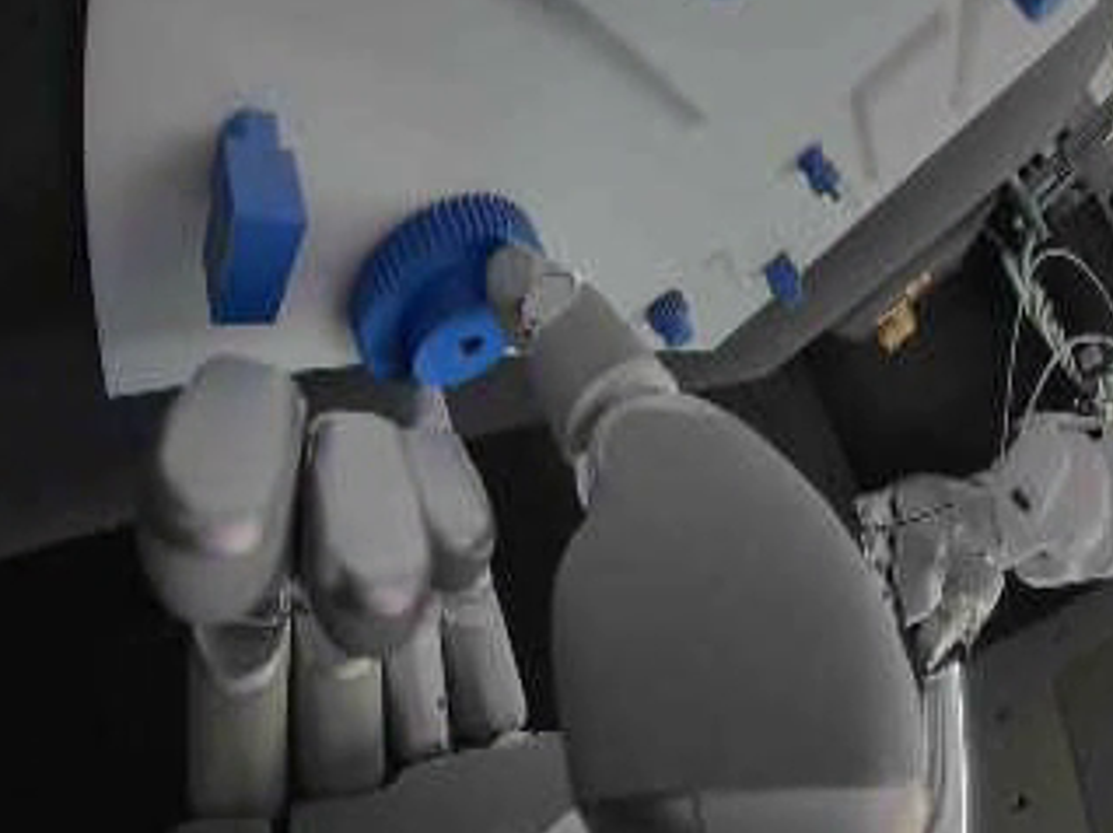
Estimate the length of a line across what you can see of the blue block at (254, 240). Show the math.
Real span ≈ 3.1 cm
Edges: (247, 324), (266, 112)
Span in the image = √((266 - 247)² + (324 - 112)²) = 213 px
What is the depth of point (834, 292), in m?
0.448
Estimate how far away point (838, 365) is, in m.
2.372
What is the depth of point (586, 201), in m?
0.139
